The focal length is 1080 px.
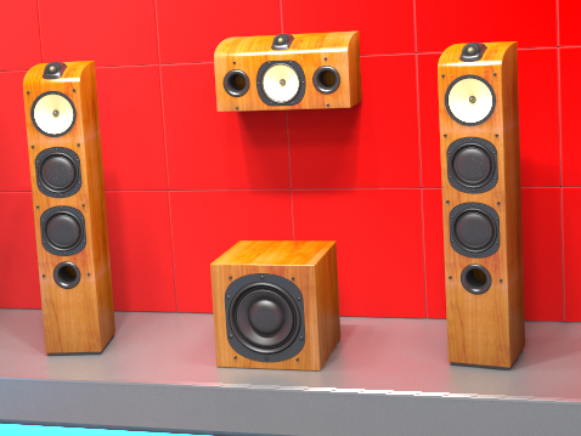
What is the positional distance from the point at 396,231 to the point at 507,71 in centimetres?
89

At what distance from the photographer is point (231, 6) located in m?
4.04

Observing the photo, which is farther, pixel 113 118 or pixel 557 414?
pixel 113 118

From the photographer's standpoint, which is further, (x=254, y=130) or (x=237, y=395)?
(x=254, y=130)

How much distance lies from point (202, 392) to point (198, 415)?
0.08 meters

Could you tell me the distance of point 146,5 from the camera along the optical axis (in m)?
4.13

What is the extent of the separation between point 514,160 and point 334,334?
34.7 inches

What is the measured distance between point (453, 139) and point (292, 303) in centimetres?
75

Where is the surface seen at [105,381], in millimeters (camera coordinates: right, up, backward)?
(-615, -542, -3601)

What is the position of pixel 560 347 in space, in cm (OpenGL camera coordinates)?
(91, -44, -371)

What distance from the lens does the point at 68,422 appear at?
12.0ft

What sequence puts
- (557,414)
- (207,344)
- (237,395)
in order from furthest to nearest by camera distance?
(207,344)
(237,395)
(557,414)

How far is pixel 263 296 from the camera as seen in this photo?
3610 mm

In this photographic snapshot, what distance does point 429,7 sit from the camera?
12.7 feet

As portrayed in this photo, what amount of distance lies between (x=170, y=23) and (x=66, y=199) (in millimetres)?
835

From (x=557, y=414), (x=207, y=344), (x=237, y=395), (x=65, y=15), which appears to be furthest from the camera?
(x=65, y=15)

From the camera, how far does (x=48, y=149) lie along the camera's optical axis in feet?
12.3

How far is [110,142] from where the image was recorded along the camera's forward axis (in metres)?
4.28

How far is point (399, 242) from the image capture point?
13.4 feet

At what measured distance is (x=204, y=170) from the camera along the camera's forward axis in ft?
13.8

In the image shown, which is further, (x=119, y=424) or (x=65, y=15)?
(x=65, y=15)

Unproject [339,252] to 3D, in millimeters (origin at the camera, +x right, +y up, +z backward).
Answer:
(187, -128, -4142)

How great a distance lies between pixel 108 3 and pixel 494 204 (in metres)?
1.74
